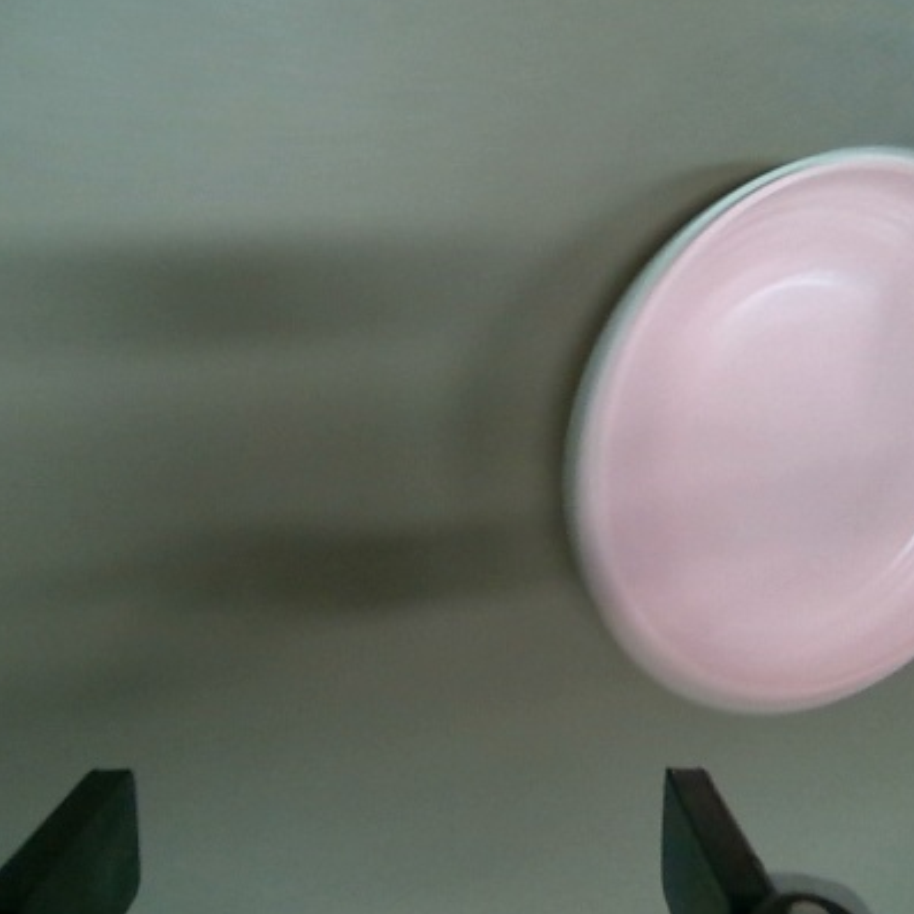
In the pointing direction, the distance still to close between the jaws and the pink plate @ (820,431) is 0.168 m.
Depth aside, aligning with the pink plate @ (820,431) needs a move of 0.143 m to the right and 0.055 m up.
